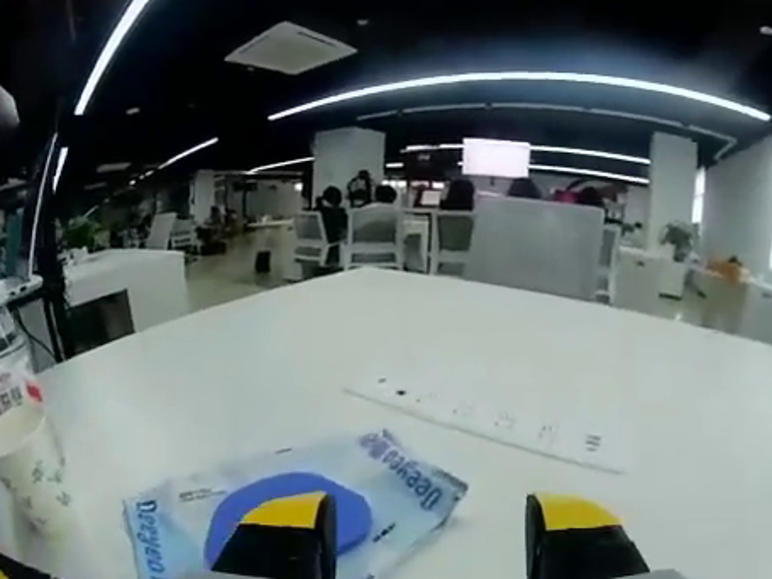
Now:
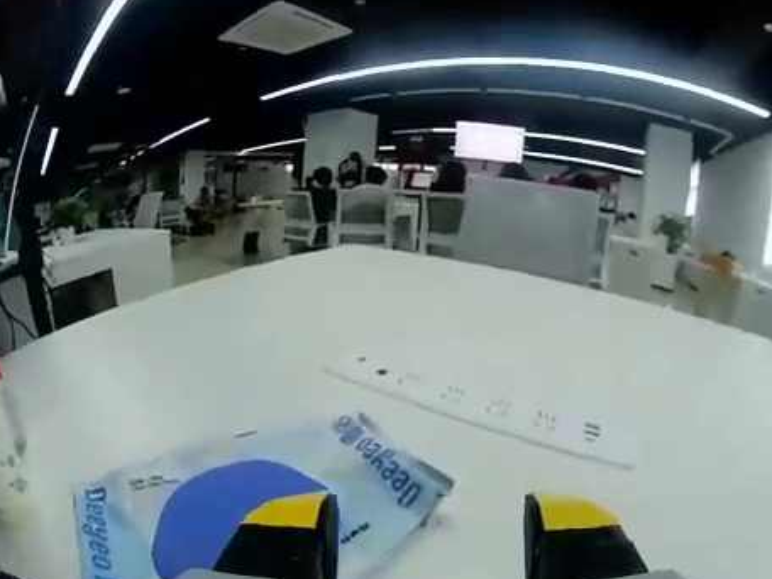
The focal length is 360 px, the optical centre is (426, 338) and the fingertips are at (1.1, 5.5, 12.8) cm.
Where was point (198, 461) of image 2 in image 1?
[241, 474]
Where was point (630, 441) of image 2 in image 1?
[631, 448]
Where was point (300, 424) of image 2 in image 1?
[325, 440]
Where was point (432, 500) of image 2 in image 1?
[450, 503]
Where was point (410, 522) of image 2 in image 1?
[432, 522]
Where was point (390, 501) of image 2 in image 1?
[414, 505]
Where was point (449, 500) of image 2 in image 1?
[463, 503]
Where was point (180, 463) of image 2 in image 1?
[223, 476]
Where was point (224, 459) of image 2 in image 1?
[266, 472]
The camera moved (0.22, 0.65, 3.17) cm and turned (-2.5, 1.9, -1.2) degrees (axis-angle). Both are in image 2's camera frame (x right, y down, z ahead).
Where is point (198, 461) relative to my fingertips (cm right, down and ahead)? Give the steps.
Match in image 1: (241, 474)
Lens distortion: too large to triangulate
Depth by eye ≈ 17.8 cm
Right of the camera ≈ -14.0 cm
Down from the camera ≈ 7.5 cm
From the fingertips = (right, down, depth) - fingertips = (-14.0, 7.5, 17.8) - (1.1, 5.5, 12.8) = (-15.1, 2.0, 5.0) cm
Is that point where the fingertips would close? no
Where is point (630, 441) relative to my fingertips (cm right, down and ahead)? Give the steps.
Match in image 1: (631, 448)
Lens distortion: noticeable, but triangulation still works here
With the camera's turn undone = (631, 448) rotated by (2.5, -1.9, 1.2) degrees = (611, 433)
Shift in x = 611 - 630 = -19 px
Pixels from centre = 611 - 426 = 185 px
Depth = (focal length * move right - pixels from centre * move ahead) / shift = (360 * 0.22 - 185 * 3.17) / (-19) = (79.2 - 586.45) / (-19) = -507.25 / (-19) = 26.7 cm
Right of the camera ≈ 17.7 cm
Down from the camera ≈ 8.9 cm
From the fingertips = (right, down, depth) - fingertips = (17.7, 8.9, 26.7) - (1.1, 5.5, 12.8) = (16.6, 3.4, 13.9) cm
Is that point where the fingertips would close? no
